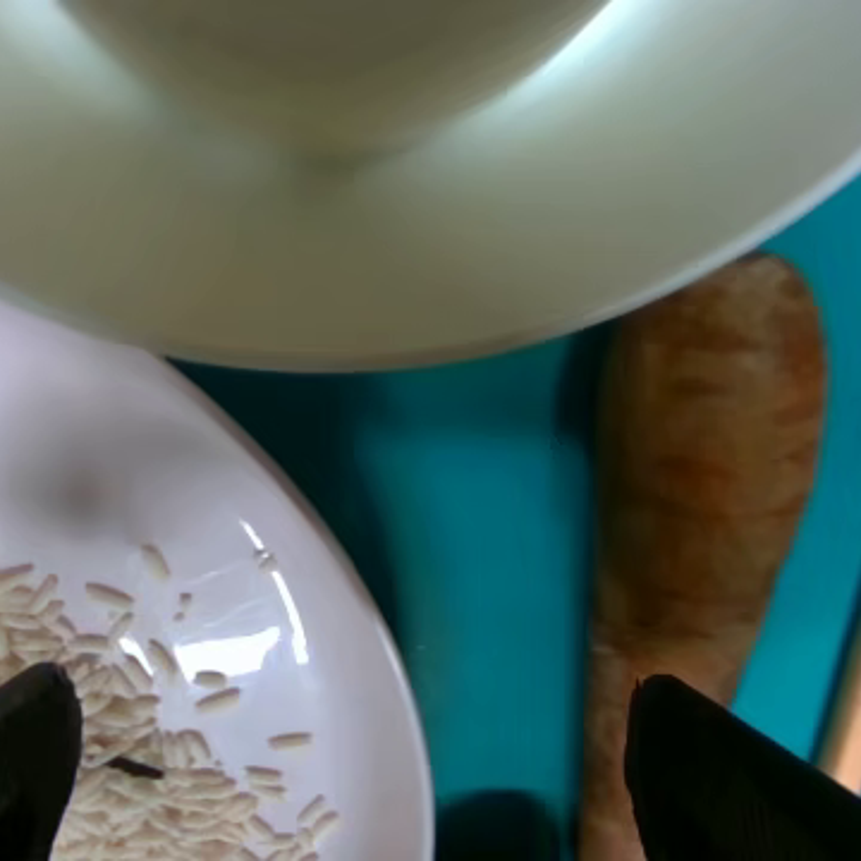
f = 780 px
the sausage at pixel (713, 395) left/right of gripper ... Right.
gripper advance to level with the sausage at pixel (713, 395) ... 0.011 meters.
